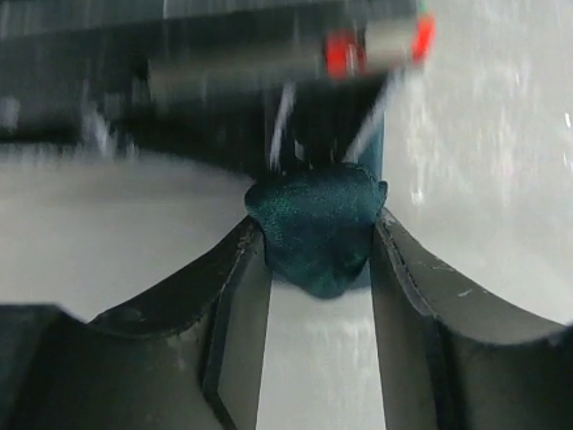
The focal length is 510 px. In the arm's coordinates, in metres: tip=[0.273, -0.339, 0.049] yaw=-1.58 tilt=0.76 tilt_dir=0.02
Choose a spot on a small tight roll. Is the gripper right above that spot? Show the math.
Small tight roll: at (316, 232)
Spot straight below the gripper: (319, 220)
Offset right in the image ≈ -0.001 m
Offset up in the image ≈ -0.001 m
Image right, in the arm's axes = (cos(yaw), sin(yaw)) = (cos(-1.58), sin(-1.58)) = (-0.009, -1.000)
Image up, in the arm's axes = (-sin(yaw), cos(yaw)) = (1.000, -0.009)
Move = offset right × image right + offset up × image up = -0.001 × (-0.009, -1.000) + (-0.001) × (1.000, -0.009) = (-0.001, 0.001) m
Goal = tip + move = (0.273, -0.339) + (-0.001, 0.001) = (0.272, -0.338) m
Distance to move = √((-0.001)² + 0.001²) = 0.001 m
Lined up (within 0.02 m)? 0.001 < 0.02, so yes
